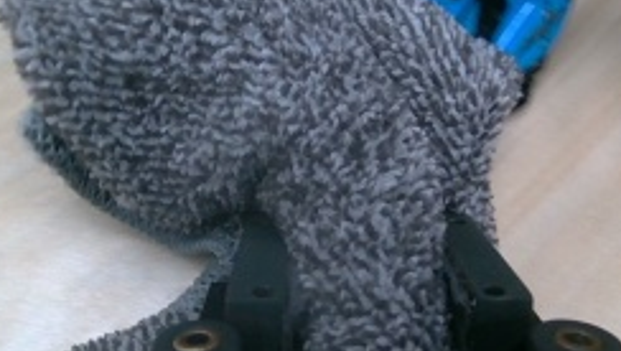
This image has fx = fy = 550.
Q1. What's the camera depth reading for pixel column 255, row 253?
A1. 77 mm

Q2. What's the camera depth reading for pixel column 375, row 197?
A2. 79 mm

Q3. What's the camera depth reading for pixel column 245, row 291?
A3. 69 mm

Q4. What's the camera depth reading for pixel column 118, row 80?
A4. 77 mm

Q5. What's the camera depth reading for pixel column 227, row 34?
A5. 80 mm

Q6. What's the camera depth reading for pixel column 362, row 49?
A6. 89 mm

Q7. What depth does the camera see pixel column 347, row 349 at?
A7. 68 mm

